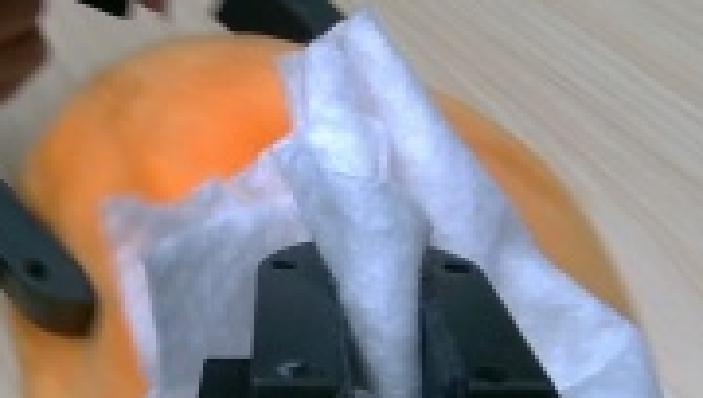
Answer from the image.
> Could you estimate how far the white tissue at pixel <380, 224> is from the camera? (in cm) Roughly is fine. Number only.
10
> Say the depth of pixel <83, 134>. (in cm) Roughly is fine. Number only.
15
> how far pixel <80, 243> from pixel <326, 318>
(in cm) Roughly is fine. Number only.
7
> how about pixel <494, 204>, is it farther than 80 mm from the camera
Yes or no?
Yes
